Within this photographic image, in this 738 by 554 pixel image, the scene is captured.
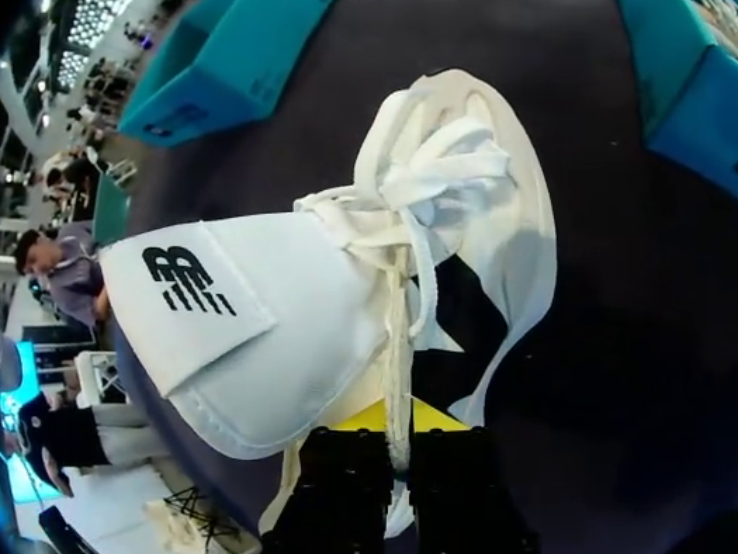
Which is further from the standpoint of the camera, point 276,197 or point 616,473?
point 276,197

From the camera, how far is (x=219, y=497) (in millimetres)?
367

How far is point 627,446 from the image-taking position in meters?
0.141

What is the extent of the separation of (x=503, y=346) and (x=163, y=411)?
620mm

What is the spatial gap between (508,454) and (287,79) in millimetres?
491

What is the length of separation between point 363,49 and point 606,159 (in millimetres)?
291

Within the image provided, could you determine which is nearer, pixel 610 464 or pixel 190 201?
pixel 610 464

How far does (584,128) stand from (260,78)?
356 mm

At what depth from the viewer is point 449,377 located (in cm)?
21.7

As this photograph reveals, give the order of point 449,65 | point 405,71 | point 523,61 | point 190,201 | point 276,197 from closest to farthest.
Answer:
point 523,61
point 449,65
point 405,71
point 276,197
point 190,201

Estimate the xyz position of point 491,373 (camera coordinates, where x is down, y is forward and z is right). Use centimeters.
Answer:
(7.3, 20.1, 9.1)

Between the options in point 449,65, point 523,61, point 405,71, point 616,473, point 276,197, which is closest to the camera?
point 616,473

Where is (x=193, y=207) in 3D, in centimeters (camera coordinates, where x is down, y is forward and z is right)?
(-11.1, 39.9, -27.9)

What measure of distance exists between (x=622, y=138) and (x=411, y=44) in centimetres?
23.8

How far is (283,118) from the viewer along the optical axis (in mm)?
322

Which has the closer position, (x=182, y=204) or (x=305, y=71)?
(x=305, y=71)

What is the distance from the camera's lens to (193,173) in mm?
412

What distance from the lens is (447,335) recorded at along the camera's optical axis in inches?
8.67

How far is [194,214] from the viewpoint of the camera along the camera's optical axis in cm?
39.4

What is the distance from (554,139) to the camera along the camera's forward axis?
19.0 cm

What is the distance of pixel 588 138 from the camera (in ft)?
0.576

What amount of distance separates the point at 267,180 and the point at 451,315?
0.832ft

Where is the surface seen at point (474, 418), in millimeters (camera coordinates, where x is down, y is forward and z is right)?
(111, 203, 81)
